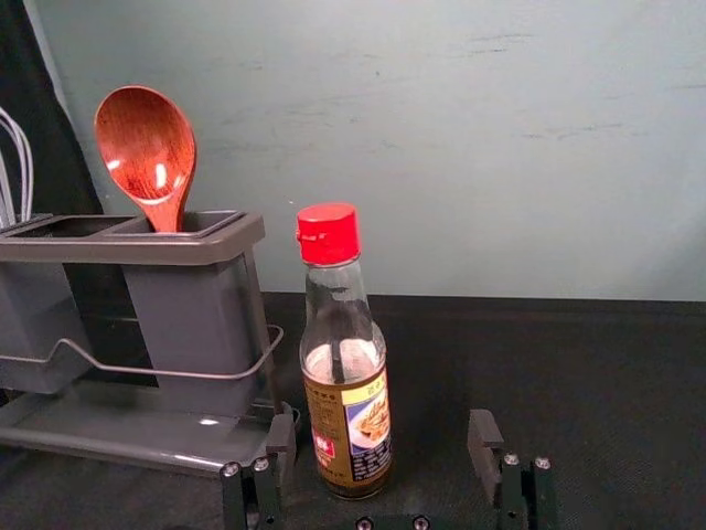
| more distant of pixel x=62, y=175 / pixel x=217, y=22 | pixel x=62, y=175 |
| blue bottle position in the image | not in frame |
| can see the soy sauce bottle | yes |
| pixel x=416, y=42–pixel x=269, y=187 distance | 35cm |
